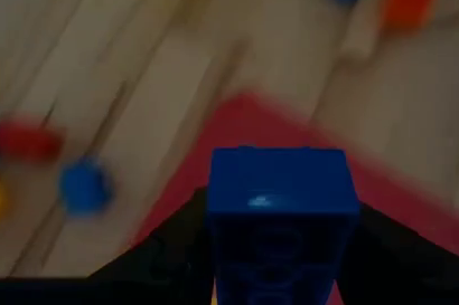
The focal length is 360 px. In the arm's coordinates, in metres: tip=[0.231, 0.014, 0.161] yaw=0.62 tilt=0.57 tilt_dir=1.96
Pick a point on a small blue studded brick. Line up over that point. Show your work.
Small blue studded brick: at (280, 225)
Spot straight below the gripper: (274, 208)
Gap right in the picture: about -0.005 m
Gap up in the picture: about -0.005 m
Picture right, in the arm's axes = (cos(yaw), sin(yaw)) = (cos(0.62), sin(0.62)) = (0.814, 0.581)
Picture up, in the arm's axes = (-sin(yaw), cos(yaw)) = (-0.581, 0.814)
Move = gap right * picture right + gap up * picture up = -0.005 * (0.814, 0.581) + (-0.005) * (-0.581, 0.814) = (-0.001, -0.007) m
Goal = tip + move = (0.231, 0.014) + (-0.001, -0.007) = (0.230, 0.007) m
Distance to move = sqrt((-0.001)^2 + (-0.007)^2) = 0.007 m
Lined up already (within 0.02 m)? 0.007 < 0.02, so yes
